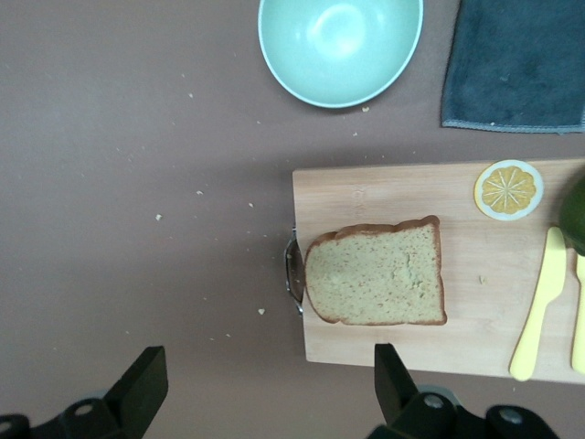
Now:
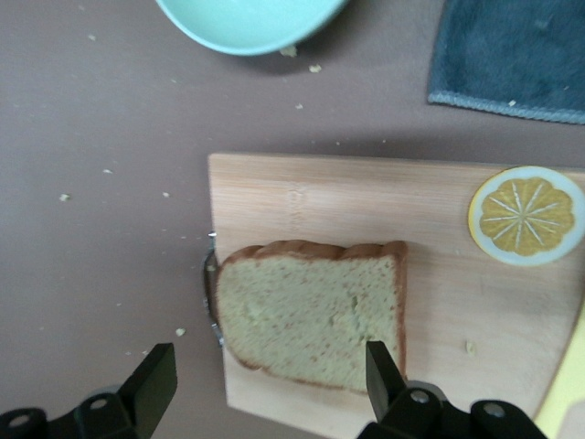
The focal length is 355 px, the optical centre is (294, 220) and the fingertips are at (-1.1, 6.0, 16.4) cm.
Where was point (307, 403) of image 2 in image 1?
[370, 344]
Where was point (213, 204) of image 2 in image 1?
[295, 206]
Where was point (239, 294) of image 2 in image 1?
[323, 267]
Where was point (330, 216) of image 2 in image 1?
[383, 205]
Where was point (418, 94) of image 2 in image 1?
[434, 121]
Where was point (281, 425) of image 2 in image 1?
[349, 369]
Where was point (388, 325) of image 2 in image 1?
[431, 271]
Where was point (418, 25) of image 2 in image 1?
[430, 79]
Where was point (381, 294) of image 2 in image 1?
[426, 250]
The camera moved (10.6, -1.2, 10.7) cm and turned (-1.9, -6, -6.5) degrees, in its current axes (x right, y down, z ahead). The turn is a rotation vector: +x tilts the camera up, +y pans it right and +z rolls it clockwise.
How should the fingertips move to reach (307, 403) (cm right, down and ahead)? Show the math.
Same point in image 1: (370, 344)
Lens distortion: small
Without the rotation = (370, 344) rotated by (1.9, 6, 6.5) degrees = (394, 344)
Disparity in x = 394 - 307 = 87 px
Pixels from centre = 394 - 294 = 100 px
Depth = (focal length * move right - pixels from centre * move ahead) / disparity = (355 * 10.6 - 100 * 10.7) / 87 = (3763 - 1070) / 87 = 2693 / 87 = 31.0 cm
Right of the camera: about 1.1 cm
Down from the camera: about 16.2 cm
Offset = (right, down, depth) - fingertips = (1.1, 16.2, 31.0) - (-1.1, 6.0, 16.4) = (2.2, 10.2, 14.6) cm
If I closed now, would that point be between the fingertips? no
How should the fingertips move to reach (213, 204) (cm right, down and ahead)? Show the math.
Same point in image 1: (295, 206)
Lens distortion: small
Without the rotation = (295, 206) rotated by (1.9, 6, 6.5) degrees = (335, 196)
Disparity in x = 335 - 213 = 122 px
Pixels from centre = 335 - 294 = 41 px
Depth = (focal length * move right - pixels from centre * move ahead) / disparity = (355 * 10.6 - 41 * 10.7) / 122 = (3763 - 438.7) / 122 = 3324.3 / 122 = 27.2 cm
Right of the camera = (x - centre x) * depth / focal length = (213 - 294) * 27.2 / 355 = -6.2 cm
Down from the camera = (y - centre y) * depth / focal length = (204 - 220) * 27.2 / 355 = -1.2 cm
Offset = (right, down, depth) - fingertips = (-6.2, -1.2, 27.2) - (-1.1, 6.0, 16.4) = (-5.1, -7.2, 10.8) cm
If I closed now, would that point be between the fingertips? no
